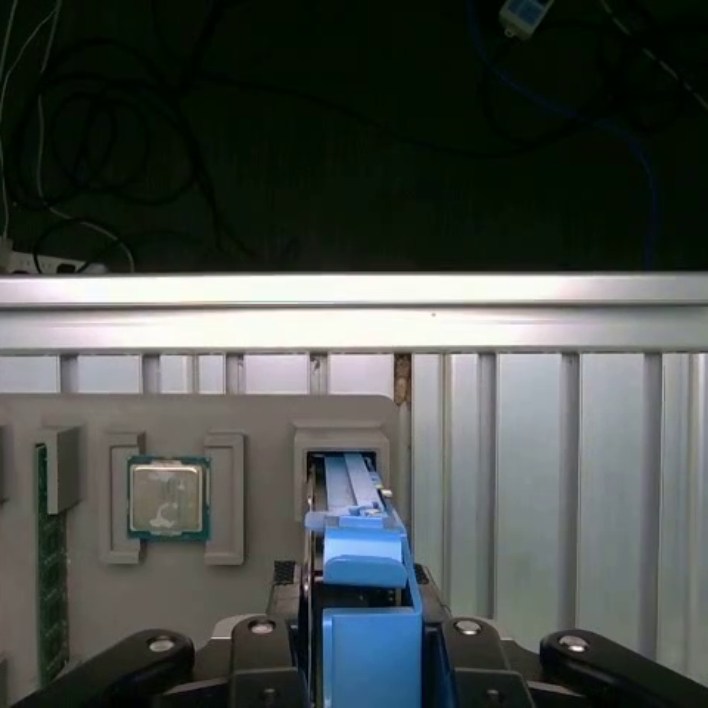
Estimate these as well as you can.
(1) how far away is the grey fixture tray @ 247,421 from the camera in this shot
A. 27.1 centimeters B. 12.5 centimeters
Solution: A
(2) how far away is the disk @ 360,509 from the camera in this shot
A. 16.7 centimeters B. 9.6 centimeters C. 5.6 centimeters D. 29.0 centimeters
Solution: A
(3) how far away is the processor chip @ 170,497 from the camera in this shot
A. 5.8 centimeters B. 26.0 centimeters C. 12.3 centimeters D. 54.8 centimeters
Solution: B
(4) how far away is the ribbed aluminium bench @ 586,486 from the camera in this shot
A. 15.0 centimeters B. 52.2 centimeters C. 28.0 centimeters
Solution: C
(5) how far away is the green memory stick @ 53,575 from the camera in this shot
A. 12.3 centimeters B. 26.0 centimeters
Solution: B
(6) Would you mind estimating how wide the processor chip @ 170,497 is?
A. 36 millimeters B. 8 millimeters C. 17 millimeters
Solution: A
